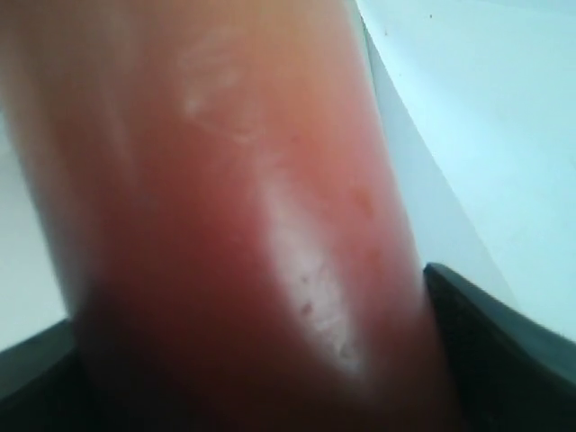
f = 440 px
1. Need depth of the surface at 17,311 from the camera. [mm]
around 211 millimetres
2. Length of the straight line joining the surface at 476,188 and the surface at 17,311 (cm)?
around 35.0 centimetres
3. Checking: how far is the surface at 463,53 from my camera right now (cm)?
around 44.2 centimetres
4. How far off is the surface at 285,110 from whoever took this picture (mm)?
around 73 millimetres
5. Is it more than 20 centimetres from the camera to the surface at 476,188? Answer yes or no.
yes
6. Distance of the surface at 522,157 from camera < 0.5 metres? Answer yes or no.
yes
